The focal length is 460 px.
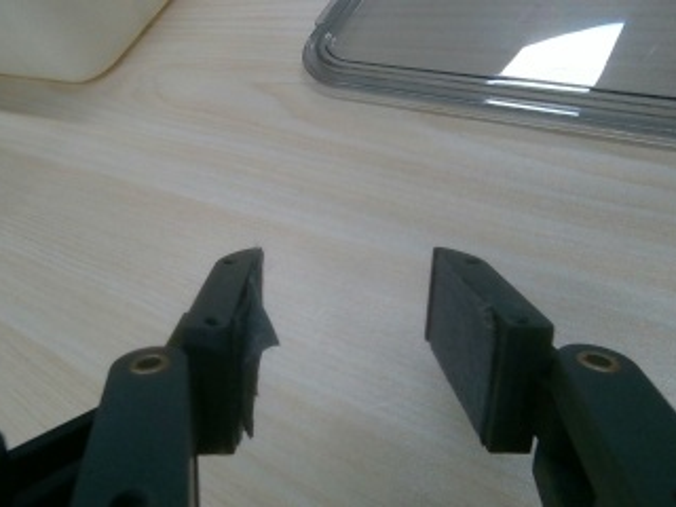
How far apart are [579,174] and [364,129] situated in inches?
3.14

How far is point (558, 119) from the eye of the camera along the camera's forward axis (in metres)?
0.166

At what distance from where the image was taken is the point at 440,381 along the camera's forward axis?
0.132 m

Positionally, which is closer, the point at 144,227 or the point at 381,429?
the point at 381,429

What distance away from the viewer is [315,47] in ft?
0.721

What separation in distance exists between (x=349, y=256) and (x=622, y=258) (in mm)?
81

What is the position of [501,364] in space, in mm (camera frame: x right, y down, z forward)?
(25, 17, 74)

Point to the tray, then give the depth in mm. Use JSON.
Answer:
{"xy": [448, 72], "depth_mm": 188}

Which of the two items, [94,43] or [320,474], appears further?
[94,43]

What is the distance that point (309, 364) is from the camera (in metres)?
0.143

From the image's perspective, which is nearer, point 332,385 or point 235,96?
point 332,385

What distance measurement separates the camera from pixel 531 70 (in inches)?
7.05

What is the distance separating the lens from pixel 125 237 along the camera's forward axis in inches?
7.56

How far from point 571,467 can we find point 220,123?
195 mm

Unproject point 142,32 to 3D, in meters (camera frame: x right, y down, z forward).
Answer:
(-0.123, -0.139, 0.278)

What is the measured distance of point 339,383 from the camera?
138 millimetres

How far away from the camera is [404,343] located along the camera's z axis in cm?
14.0

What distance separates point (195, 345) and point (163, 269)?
4.63 inches
